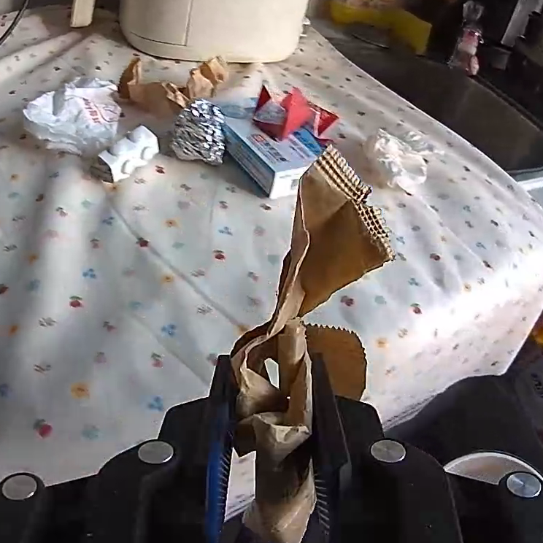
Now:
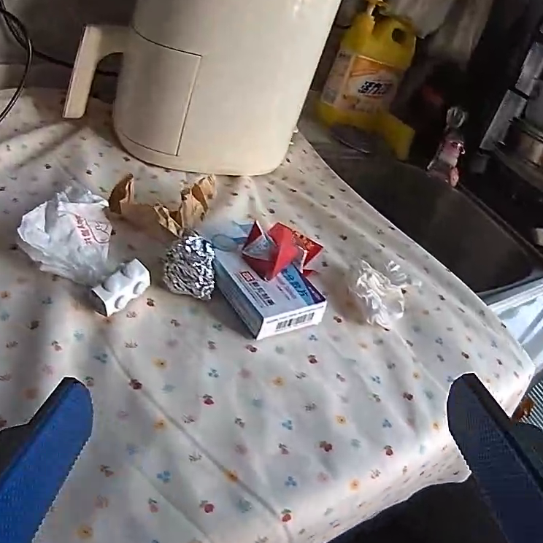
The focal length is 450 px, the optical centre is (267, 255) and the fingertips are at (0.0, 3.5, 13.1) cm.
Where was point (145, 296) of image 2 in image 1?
[154, 164]
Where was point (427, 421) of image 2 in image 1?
[457, 282]
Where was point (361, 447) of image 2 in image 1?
[386, 303]
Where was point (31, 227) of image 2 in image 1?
[38, 110]
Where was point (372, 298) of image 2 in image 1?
[392, 162]
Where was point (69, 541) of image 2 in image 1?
[63, 402]
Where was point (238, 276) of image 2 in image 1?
[249, 138]
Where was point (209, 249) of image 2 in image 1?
[218, 113]
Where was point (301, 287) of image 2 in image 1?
[315, 148]
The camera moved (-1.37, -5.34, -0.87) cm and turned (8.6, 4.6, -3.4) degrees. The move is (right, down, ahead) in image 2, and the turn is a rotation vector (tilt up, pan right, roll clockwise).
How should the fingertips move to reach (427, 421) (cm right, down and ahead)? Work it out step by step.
Same point in image 1: (457, 282)
Lens distortion: too large to triangulate
Estimated depth: about 30.4 cm
Right of the camera: about 12.0 cm
Down from the camera: about 12.4 cm
Offset = (right, down, depth) - fingertips = (12.0, 12.4, 30.4) - (0.0, 3.5, 13.1) = (12.0, 8.9, 17.3) cm
Between the fingers? no
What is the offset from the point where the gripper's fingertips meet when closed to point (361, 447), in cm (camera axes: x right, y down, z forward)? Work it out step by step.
Same point in image 1: (386, 303)
Lens distortion: too large to triangulate
Estimated depth: about 27.2 cm
Right of the camera: about 6.2 cm
Down from the camera: about 12.6 cm
Offset = (right, down, depth) - fingertips = (6.2, 12.6, 27.2) - (0.0, 3.5, 13.1) = (6.2, 9.1, 14.1) cm
Between the fingers? no
